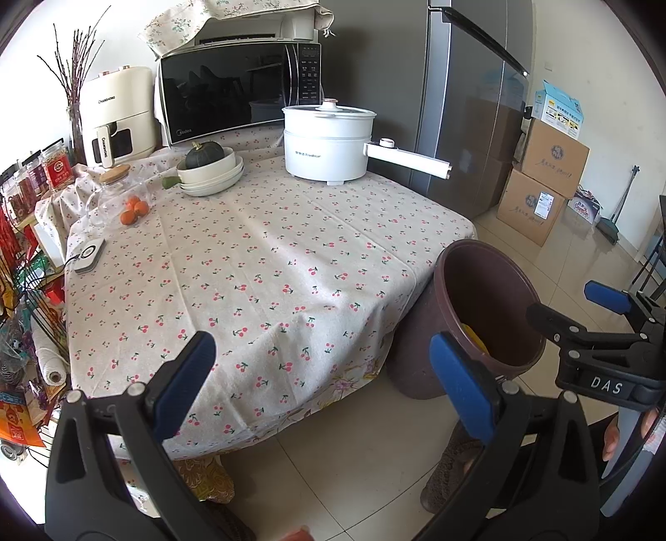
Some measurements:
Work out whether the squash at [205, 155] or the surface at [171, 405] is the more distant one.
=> The squash at [205, 155] is farther.
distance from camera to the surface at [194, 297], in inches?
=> It's about 12.7 inches away.
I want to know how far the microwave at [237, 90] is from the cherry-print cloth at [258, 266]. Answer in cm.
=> roughly 49.7 centimetres
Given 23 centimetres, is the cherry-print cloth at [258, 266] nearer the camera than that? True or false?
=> False.
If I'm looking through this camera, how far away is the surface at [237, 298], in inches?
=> I'd estimate 12.9 inches.
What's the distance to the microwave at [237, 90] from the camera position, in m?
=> I'd estimate 0.532 metres.
